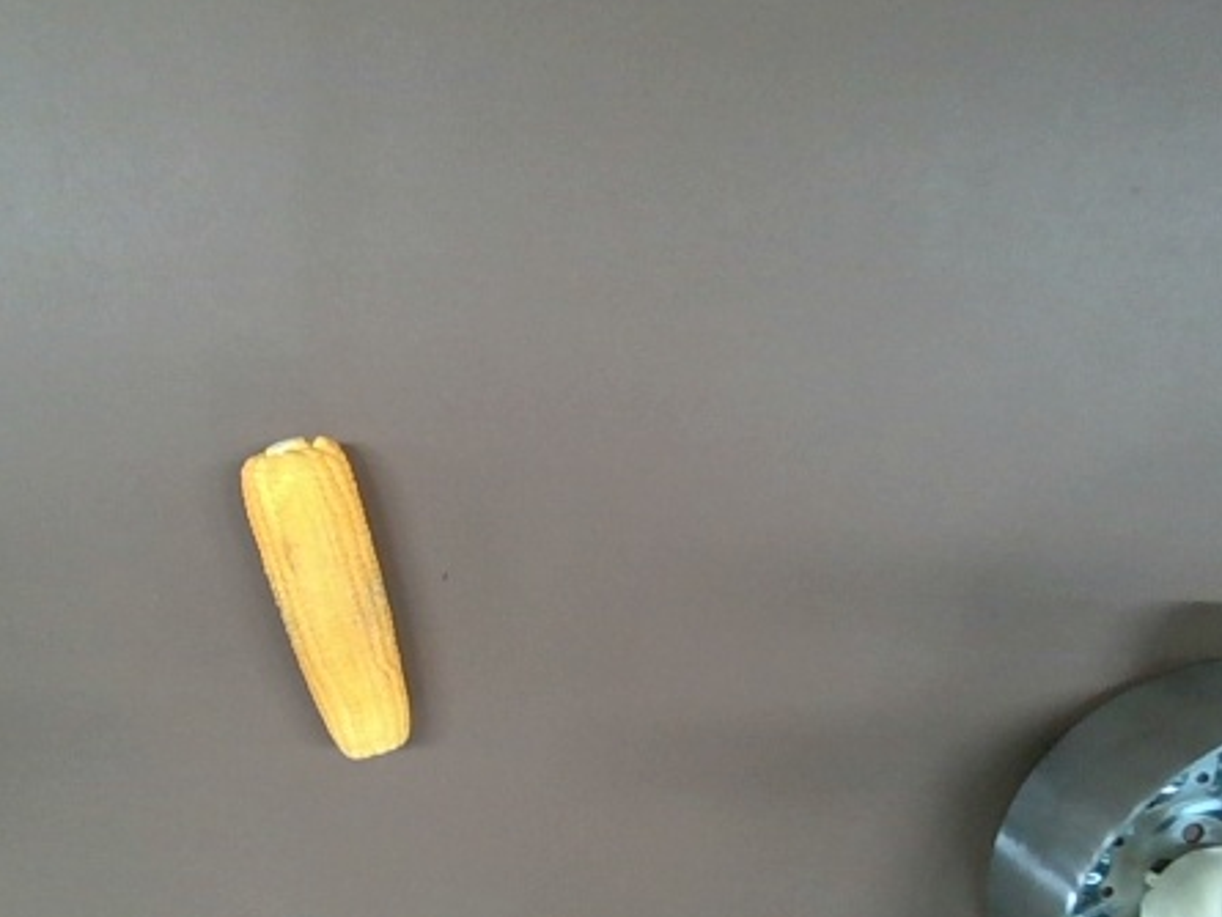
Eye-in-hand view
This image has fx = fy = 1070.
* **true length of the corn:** 15.5 centimetres
